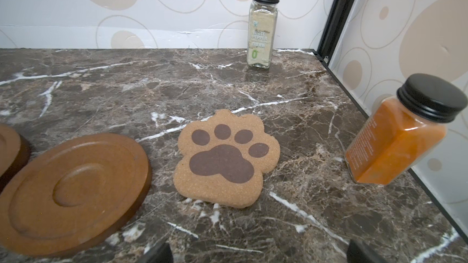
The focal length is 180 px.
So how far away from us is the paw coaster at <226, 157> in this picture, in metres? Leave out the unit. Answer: 0.201
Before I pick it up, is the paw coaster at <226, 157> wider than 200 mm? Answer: No.
